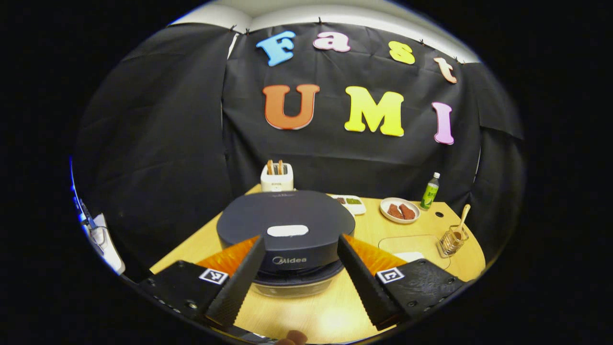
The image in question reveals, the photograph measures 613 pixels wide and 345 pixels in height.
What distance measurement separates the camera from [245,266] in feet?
0.291

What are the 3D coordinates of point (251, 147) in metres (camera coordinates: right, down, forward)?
(-0.318, -0.179, 0.846)

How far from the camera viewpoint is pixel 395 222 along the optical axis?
0.494 m

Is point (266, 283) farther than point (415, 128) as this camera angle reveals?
No

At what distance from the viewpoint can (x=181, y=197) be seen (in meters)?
0.619

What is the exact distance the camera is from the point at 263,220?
8.75 inches

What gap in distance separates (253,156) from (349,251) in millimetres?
873

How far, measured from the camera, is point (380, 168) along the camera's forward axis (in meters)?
0.780

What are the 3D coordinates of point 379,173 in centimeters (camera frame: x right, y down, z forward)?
(41.1, -0.7, 79.1)

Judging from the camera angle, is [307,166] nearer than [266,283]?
No

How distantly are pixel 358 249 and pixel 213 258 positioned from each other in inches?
4.81

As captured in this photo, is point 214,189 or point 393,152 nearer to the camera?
point 393,152

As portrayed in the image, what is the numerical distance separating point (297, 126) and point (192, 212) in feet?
2.699

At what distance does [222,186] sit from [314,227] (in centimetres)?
86.3

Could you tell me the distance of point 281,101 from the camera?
2.463ft

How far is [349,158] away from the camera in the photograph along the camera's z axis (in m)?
0.801

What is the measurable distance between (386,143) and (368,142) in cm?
10.8

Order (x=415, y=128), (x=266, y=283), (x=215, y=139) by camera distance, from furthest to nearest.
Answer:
1. (x=215, y=139)
2. (x=415, y=128)
3. (x=266, y=283)

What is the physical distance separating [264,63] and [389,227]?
3.793 ft

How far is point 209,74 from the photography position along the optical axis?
556 mm

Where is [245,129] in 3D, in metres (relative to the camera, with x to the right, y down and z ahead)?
(-0.349, -0.301, 0.806)

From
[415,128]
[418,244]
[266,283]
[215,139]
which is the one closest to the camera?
[266,283]

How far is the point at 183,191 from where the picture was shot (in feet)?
2.062
